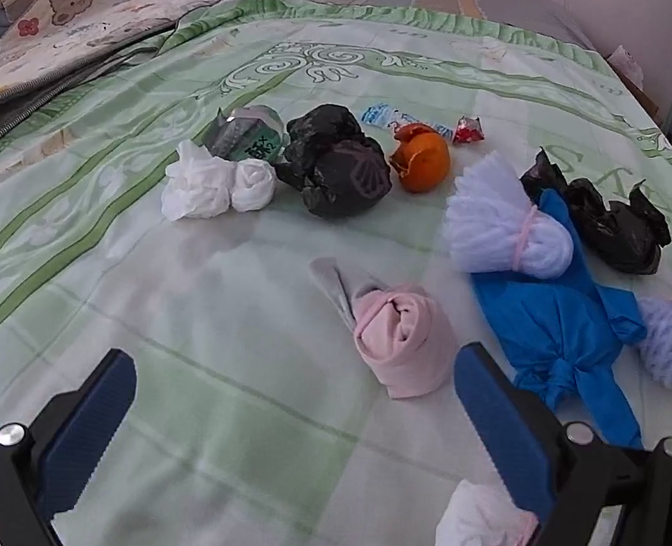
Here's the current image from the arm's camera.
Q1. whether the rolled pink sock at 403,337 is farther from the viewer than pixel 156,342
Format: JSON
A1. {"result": false}

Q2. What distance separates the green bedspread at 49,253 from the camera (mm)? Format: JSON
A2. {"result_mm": 236}

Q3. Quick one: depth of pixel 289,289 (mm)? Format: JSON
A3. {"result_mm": 222}

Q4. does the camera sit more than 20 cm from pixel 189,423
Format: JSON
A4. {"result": false}

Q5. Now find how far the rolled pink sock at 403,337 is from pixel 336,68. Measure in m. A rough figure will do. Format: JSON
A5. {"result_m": 0.42}

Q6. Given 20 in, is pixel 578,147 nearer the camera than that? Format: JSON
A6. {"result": true}

